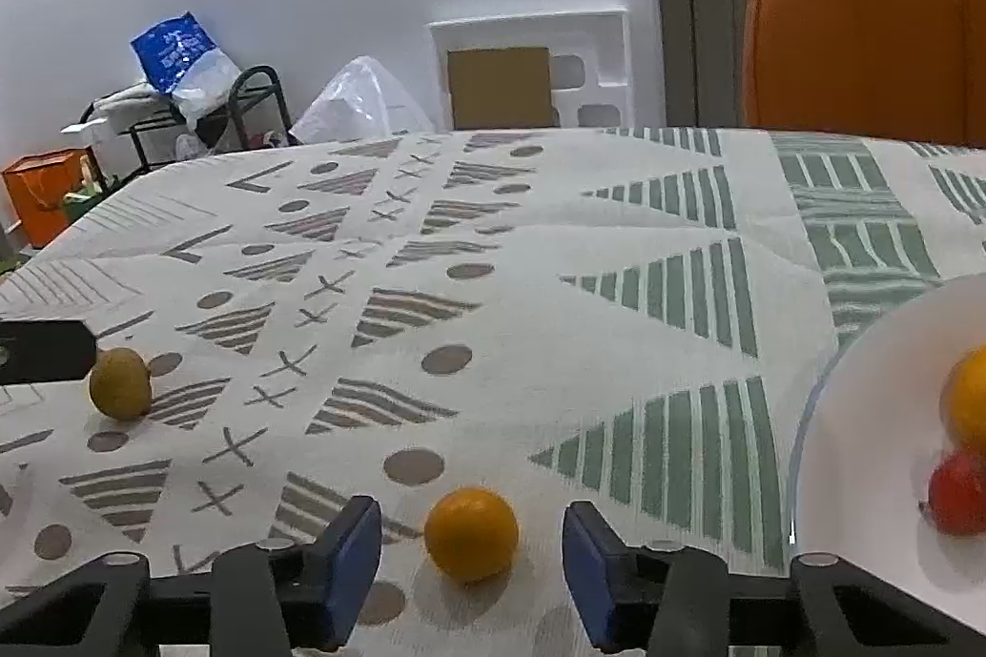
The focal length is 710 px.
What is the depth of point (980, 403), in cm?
15.9
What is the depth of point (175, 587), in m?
0.09
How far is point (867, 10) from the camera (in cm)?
48.3
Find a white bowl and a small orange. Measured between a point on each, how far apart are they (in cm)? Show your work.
White bowl: pixel (877, 382), depth ≈ 17.0 cm
Small orange: pixel (471, 534), depth ≈ 17.4 cm
Gap in the image plane ≈ 11.6 cm
Depth gap = 17.4 − 17.0 = 0.4 cm
Distance = √(gap in the image plane² + depth gap²) = √(11.6² + 0.4²) = 11.6 cm
